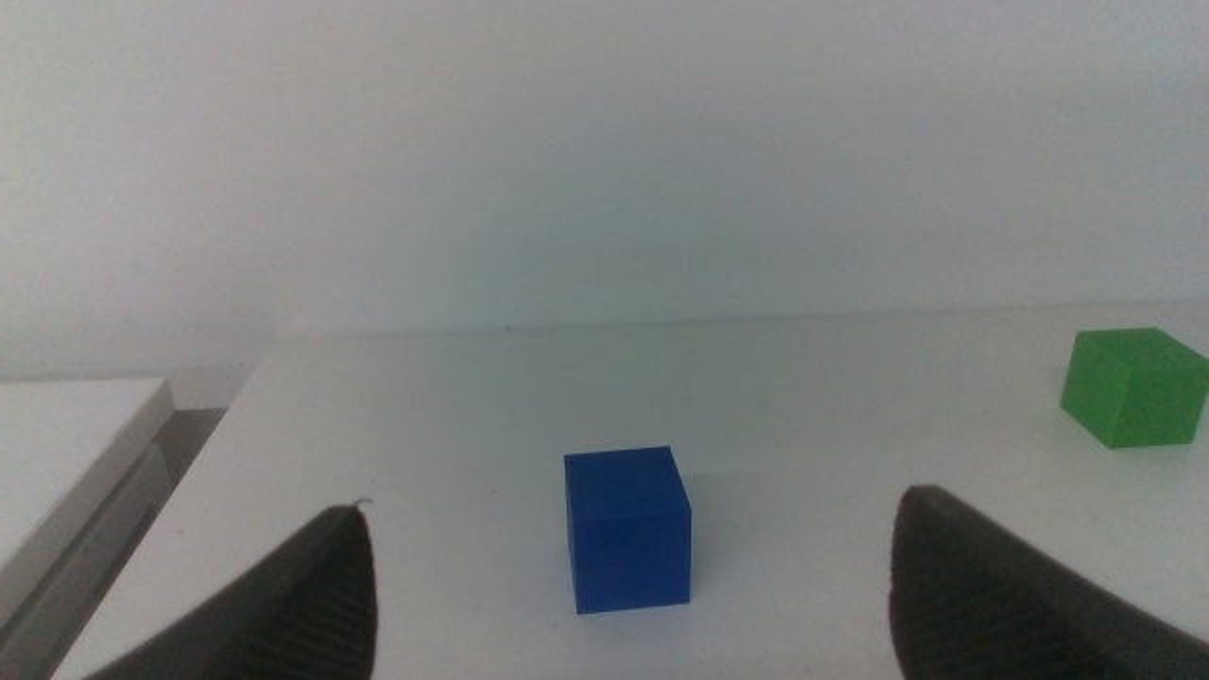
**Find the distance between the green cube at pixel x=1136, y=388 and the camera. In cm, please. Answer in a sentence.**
The z-distance from the camera to the green cube at pixel x=1136, y=388 is 45.8 cm.

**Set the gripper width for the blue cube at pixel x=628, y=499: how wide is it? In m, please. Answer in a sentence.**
For the blue cube at pixel x=628, y=499, the width is 0.050 m.

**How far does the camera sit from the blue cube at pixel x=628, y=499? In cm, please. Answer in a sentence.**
Relative to the camera, the blue cube at pixel x=628, y=499 sits at a depth of 36.0 cm.

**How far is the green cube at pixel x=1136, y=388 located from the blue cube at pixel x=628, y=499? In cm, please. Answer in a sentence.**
The Euclidean distance from the green cube at pixel x=1136, y=388 to the blue cube at pixel x=628, y=499 measures 29.3 cm.

